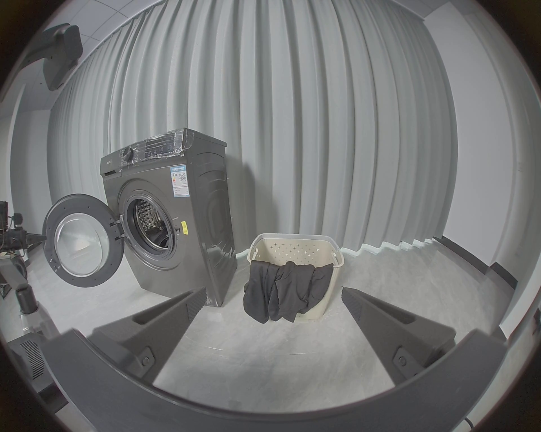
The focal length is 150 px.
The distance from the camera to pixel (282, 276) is 19.7 in.
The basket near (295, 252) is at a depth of 30.1 in.
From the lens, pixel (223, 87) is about 29.3 in away.
